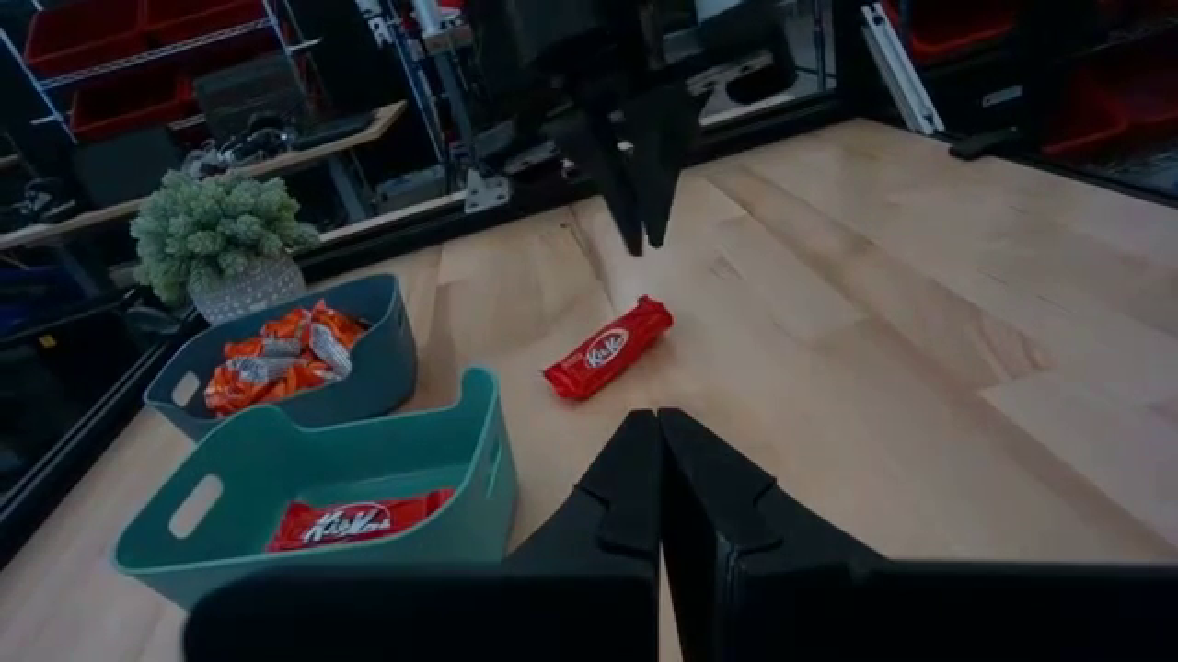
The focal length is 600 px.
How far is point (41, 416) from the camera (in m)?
2.061
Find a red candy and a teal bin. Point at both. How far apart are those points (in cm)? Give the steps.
Red candy: at (612, 350), depth ~ 35.1 cm
Teal bin: at (394, 456), depth ~ 31.3 cm
Difference in the image plane ~ 12.8 cm
Depth difference = 35.1 - 31.3 = 3.8 cm
Distance = sqrt(difference in the image plane**2 + depth difference**2) = sqrt(12.8**2 + 3.8**2) = 13.4 cm
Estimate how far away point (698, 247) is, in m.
0.469
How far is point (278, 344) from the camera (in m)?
0.387
